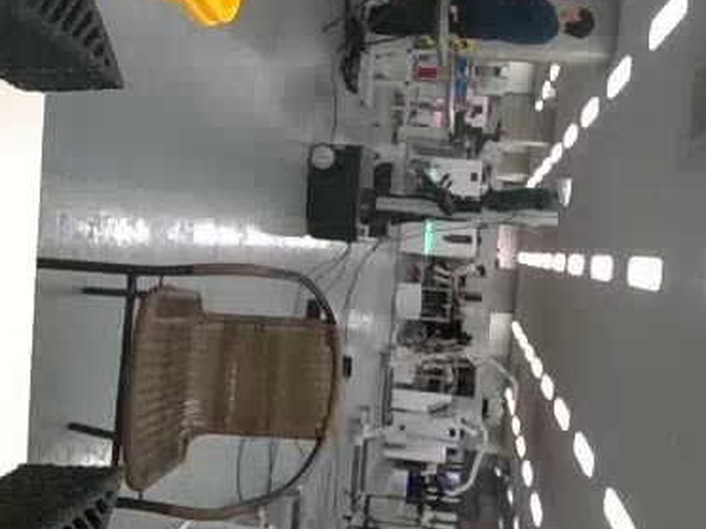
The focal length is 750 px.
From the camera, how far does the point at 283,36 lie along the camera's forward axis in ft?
12.531

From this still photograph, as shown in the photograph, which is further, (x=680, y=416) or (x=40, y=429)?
(x=680, y=416)

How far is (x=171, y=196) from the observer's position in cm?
263.8

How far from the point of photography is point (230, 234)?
324.3 centimetres

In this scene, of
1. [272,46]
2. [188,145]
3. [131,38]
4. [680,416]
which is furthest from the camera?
[680,416]

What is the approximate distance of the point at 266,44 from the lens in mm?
3544

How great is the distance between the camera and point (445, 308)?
8.497 metres

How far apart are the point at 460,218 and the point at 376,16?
2106 mm

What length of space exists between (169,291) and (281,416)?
49.6cm

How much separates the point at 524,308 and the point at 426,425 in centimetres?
259.9

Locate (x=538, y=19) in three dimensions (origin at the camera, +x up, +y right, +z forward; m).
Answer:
(1.799, 1.357, 5.443)

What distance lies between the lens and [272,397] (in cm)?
192.2

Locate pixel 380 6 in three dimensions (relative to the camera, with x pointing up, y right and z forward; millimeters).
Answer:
(1966, 212, 5699)

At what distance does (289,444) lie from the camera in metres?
4.808

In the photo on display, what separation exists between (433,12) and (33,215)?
5.318m

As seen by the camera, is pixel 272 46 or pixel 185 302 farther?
pixel 272 46

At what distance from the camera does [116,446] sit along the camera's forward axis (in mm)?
1517

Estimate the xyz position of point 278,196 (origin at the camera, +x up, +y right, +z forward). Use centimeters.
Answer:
(35.7, -38.8, 394.2)

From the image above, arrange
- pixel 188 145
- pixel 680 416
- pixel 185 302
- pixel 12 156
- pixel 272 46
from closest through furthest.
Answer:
pixel 12 156 < pixel 185 302 < pixel 188 145 < pixel 272 46 < pixel 680 416

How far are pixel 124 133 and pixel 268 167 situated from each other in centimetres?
147.2

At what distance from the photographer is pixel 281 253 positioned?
4.115 m

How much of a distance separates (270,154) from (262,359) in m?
1.978

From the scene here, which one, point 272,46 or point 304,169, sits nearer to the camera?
point 272,46
